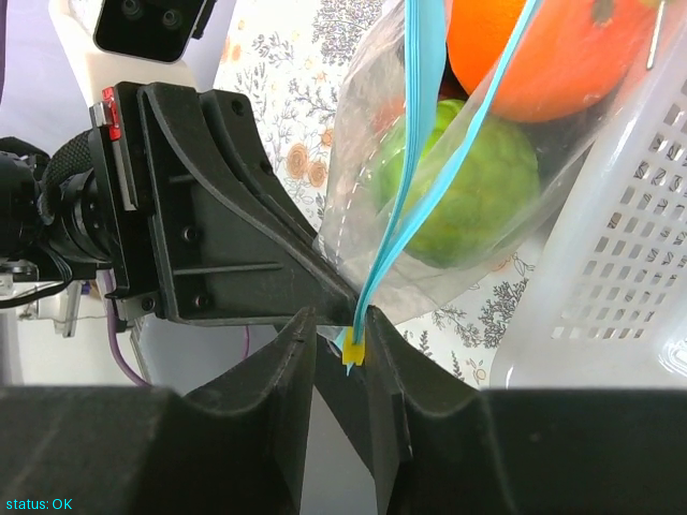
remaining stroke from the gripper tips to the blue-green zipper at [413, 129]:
2.0 cm
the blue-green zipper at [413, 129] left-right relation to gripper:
Right
